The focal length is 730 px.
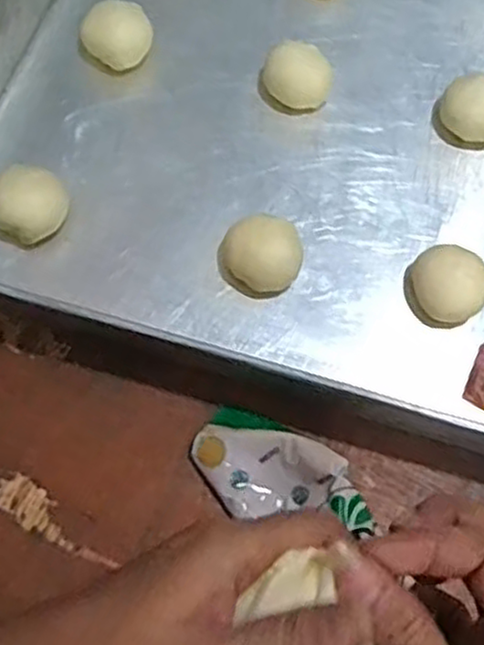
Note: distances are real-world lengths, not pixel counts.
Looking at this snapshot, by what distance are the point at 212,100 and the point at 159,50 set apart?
60 mm

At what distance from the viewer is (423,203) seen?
493 mm

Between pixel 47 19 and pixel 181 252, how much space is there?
8.62 inches

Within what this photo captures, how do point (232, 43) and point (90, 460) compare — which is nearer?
point (90, 460)

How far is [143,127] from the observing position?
506 mm

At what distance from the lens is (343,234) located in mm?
483

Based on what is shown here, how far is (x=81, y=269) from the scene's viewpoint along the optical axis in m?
0.47

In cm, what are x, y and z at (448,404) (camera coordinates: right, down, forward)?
(12.5, 4.8, 44.5)

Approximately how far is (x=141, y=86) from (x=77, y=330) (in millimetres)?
191

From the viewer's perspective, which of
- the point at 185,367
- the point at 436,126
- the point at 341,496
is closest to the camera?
the point at 341,496

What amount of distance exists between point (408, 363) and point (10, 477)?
0.795 ft

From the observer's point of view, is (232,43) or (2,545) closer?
(2,545)

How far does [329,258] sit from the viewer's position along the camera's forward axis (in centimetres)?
47.7

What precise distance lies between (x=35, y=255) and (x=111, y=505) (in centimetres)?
16.3

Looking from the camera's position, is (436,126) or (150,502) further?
(436,126)

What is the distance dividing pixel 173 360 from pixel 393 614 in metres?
0.23

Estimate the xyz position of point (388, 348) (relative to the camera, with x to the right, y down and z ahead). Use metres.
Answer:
(0.092, 0.015, 0.460)

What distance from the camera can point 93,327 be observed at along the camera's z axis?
0.45 m

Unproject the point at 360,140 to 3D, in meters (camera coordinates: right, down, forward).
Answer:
(0.084, -0.130, 0.506)

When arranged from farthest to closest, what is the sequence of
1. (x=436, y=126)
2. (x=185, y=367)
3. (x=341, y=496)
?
(x=436, y=126), (x=185, y=367), (x=341, y=496)

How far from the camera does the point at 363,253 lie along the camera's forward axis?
48.0cm

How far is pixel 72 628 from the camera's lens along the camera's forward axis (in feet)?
0.83

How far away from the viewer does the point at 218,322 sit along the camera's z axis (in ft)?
1.50
